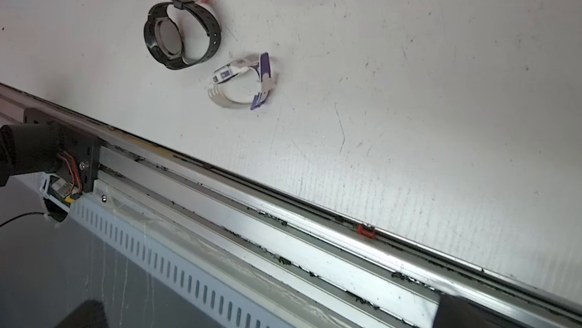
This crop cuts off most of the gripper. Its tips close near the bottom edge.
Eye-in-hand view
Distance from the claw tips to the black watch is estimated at 296mm.
